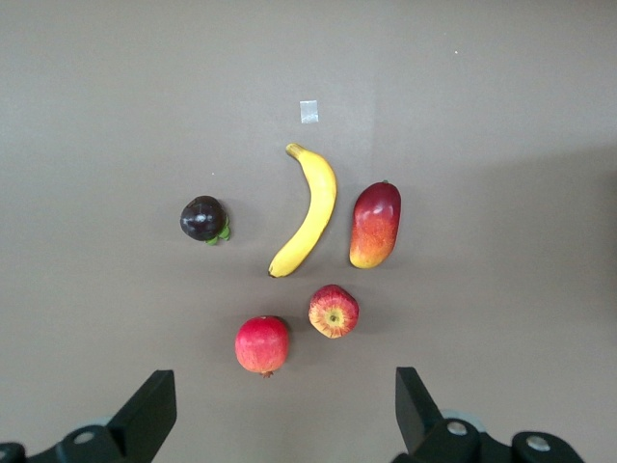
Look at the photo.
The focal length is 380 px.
I'm curious how wide the red apple at pixel (x=335, y=309) is.
[A] 1.5 inches
[B] 5.2 inches
[C] 2.8 inches
[D] 0.8 inches
Answer:
C
Estimate depth: the red apple at pixel (x=335, y=309).
[A] 9.1 inches
[B] 4.2 inches
[C] 19.8 inches
Answer:
C
Tell me how far into the scene the banana sits, measured from the camera.
[A] 28.4 inches
[B] 19.8 inches
[C] 9.7 inches
[D] 13.8 inches
Answer:
B
